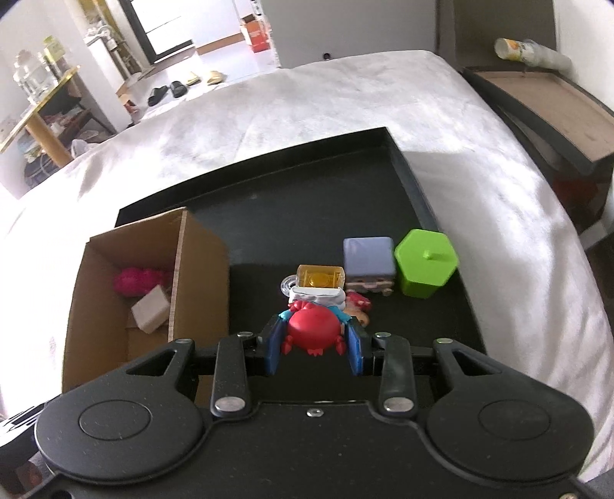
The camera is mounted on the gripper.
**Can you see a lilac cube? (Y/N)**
Y

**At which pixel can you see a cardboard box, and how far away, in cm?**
column 200, row 250, 24.2 centimetres

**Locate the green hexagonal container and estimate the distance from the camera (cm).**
column 426, row 261, 24.3 centimetres

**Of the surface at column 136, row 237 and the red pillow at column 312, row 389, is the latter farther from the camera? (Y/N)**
can't see any red pillow

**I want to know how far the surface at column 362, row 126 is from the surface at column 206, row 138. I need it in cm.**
29.8

